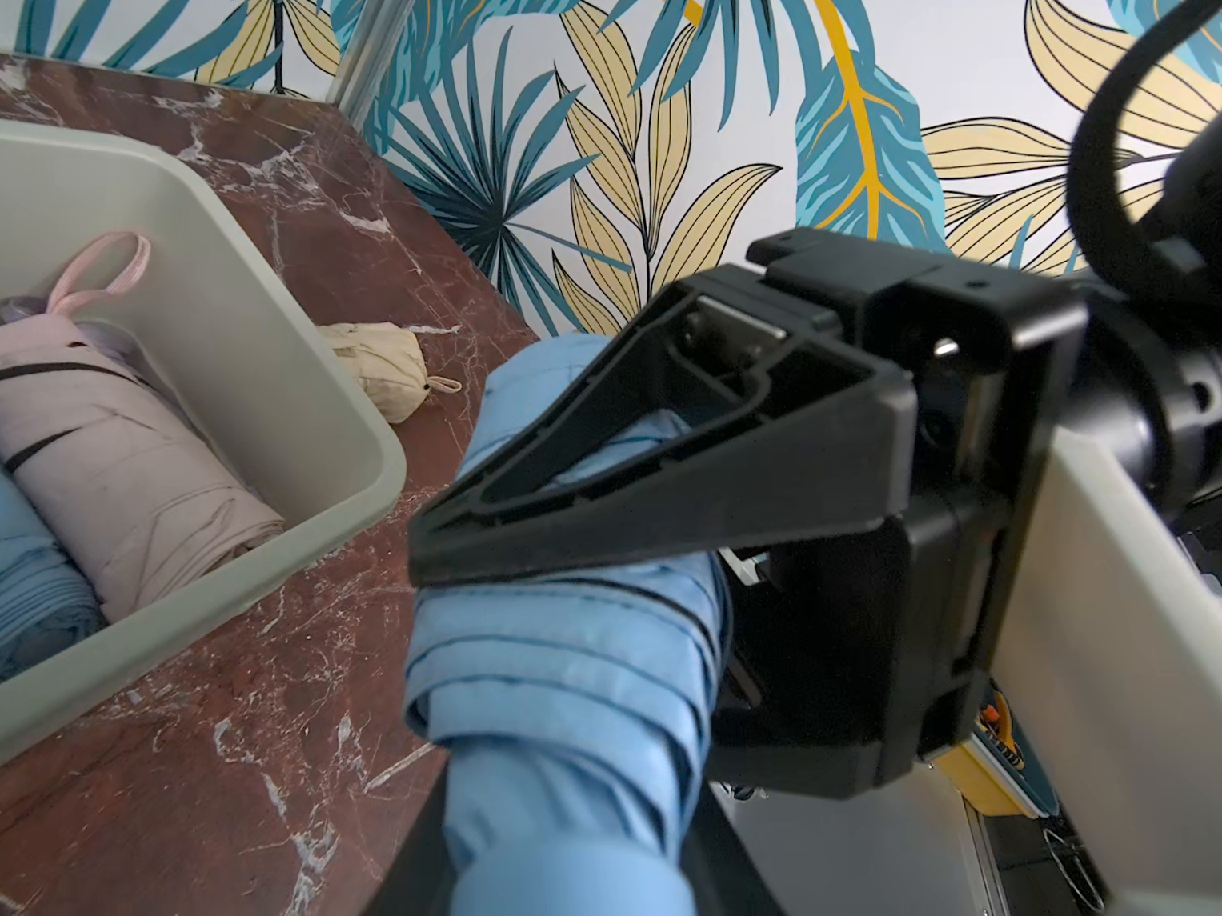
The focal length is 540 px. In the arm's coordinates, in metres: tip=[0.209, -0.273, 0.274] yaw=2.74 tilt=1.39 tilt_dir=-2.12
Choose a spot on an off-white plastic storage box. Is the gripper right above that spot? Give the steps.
Off-white plastic storage box: at (266, 347)
Spot straight below the gripper: below the picture
Gap right in the picture ~ -0.091 m
Gap up in the picture ~ 0.198 m
Picture right, in the arm's axes = (cos(yaw), sin(yaw)) = (cos(2.74), sin(2.74)) = (-0.920, 0.391)
Picture up, in the arm's axes = (-sin(yaw), cos(yaw)) = (-0.391, -0.920)
Move = gap right * picture right + gap up * picture up = -0.091 * (-0.920, 0.391) + 0.198 * (-0.391, -0.920) = (0.006, -0.218) m
Target = tip + move = (0.209, -0.273) + (0.006, -0.218) = (0.215, -0.491) m
Distance to move = sqrt(0.006**2 + (-0.218)**2) = 0.218 m
Lined up (within 0.02 m)? 0.218 >= 0.02, so no
